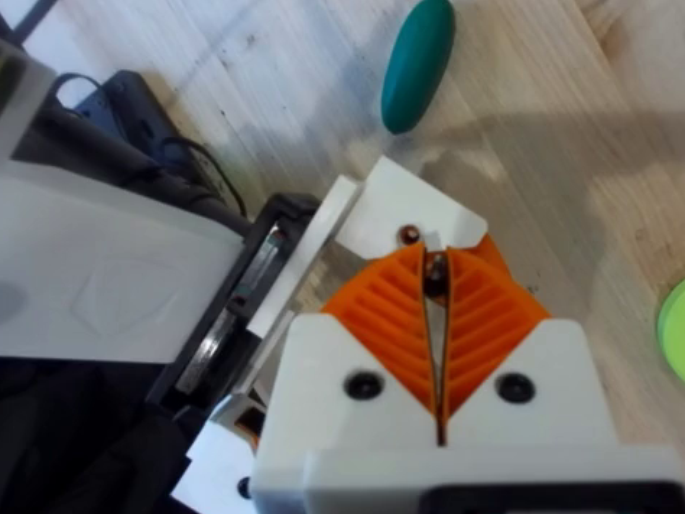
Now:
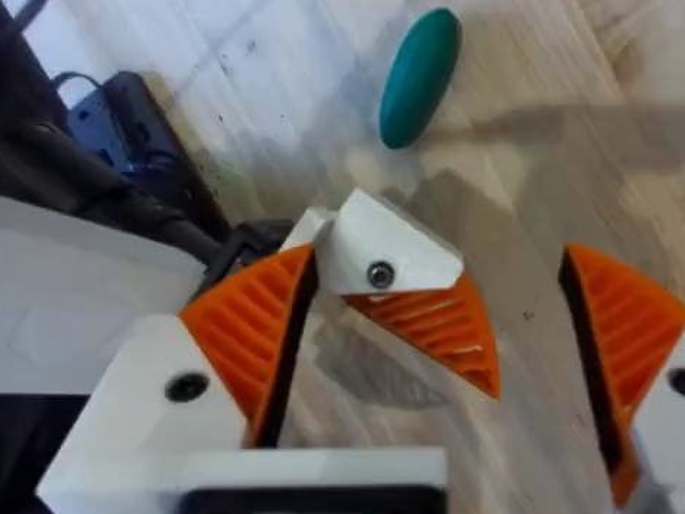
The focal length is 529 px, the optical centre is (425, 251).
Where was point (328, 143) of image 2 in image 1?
[331, 132]
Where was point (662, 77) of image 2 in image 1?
[648, 52]
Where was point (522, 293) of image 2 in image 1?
[525, 267]
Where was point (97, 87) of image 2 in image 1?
[97, 87]
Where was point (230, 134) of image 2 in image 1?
[233, 128]
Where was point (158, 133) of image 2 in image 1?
[160, 130]
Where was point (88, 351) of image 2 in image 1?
[140, 319]
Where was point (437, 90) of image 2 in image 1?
[436, 74]
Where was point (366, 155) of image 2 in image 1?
[368, 141]
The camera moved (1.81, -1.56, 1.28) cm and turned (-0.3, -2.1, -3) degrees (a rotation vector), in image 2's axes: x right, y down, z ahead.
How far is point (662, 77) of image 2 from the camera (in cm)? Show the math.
In image 1: (648, 52)
Lens distortion: small
Without the rotation = (648, 52) rotated by (0.3, 2.1, 3) degrees = (682, 58)
Parallax in x = 682 - 662 = 20 px
Pixels from centre = 682 - 425 = 257 px
Depth = (focal length · move right - pixels from centre · move ahead) / parallax = (529 · 1.81 - 257 · 1.28) / 20 = (957.49 - 328.96) / 20 = 628.53 / 20 = 31.4 cm
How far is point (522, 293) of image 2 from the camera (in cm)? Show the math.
In image 1: (525, 267)
Lens distortion: small
Without the rotation = (525, 267) rotated by (0.3, 2.1, 3) degrees = (544, 270)
Parallax in y = 270 - 293 = -23 px
Pixels from centre = 270 - 251 = 19 px
Depth = (focal length · move down - pixels from centre · move ahead) / parallax = (529 · (-1.56) - 19 · 1.28) / (-23) = (-825.24 - 24.32) / (-23) = -849.56 / (-23) = 36.9 cm
